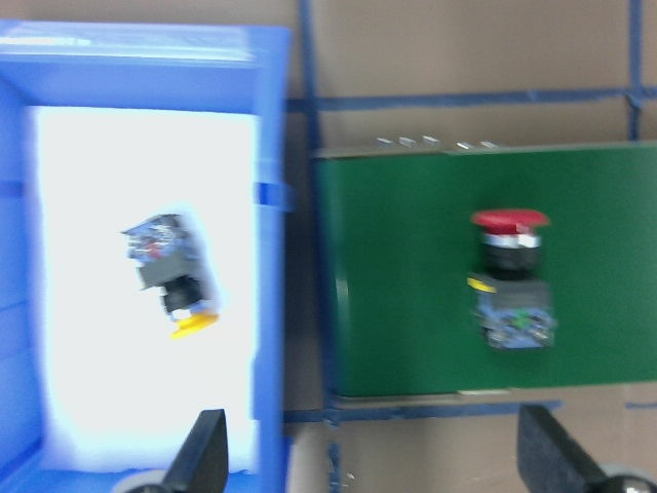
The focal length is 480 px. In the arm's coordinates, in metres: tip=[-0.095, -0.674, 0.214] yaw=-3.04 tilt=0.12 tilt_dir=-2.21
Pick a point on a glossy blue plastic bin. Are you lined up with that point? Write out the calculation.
Glossy blue plastic bin: at (222, 69)
Spot straight below the gripper: (327, 315)
Error right in the image ≈ -0.066 m
Error up in the image ≈ 0.166 m
Image right, in the arm's axes = (cos(yaw), sin(yaw)) = (cos(-3.04), sin(-3.04)) = (-0.995, -0.101)
Image up, in the arm's axes = (-sin(yaw), cos(yaw)) = (0.101, -0.995)
Move = error right × image right + error up × image up = -0.066 × (-0.995, -0.101) + 0.166 × (0.101, -0.995) = (0.082, -0.159) m
Goal = tip + move = (-0.095, -0.674) + (0.082, -0.159) = (-0.013, -0.833) m
Distance to move = √(0.082² + (-0.159)²) = 0.179 m
Lined up (within 0.02 m)? 0.179 ≥ 0.02, so no
